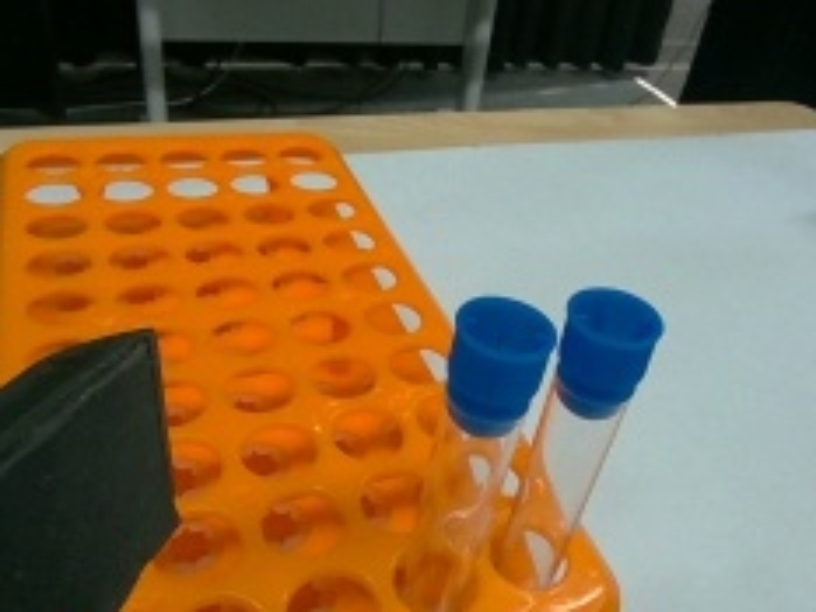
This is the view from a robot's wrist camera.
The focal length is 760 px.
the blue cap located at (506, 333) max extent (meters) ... 0.023
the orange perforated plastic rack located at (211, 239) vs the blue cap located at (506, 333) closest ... blue cap
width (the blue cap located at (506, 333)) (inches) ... 0.5
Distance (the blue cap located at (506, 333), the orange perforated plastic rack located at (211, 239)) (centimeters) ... 16.3
